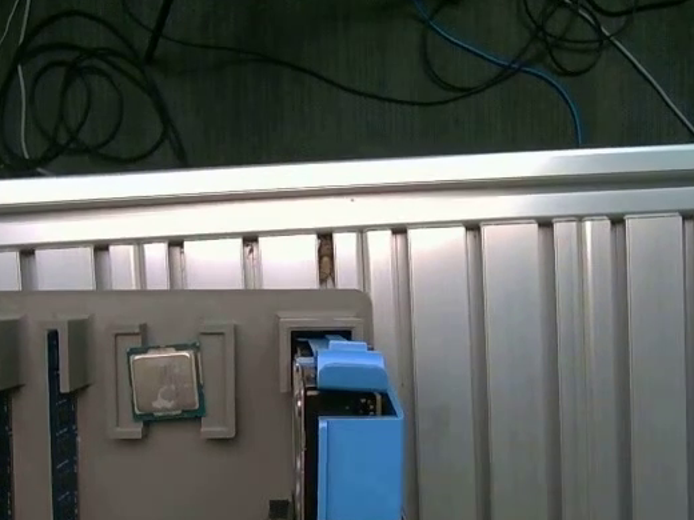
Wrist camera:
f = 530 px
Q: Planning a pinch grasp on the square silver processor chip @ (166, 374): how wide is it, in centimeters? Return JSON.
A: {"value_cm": 3}
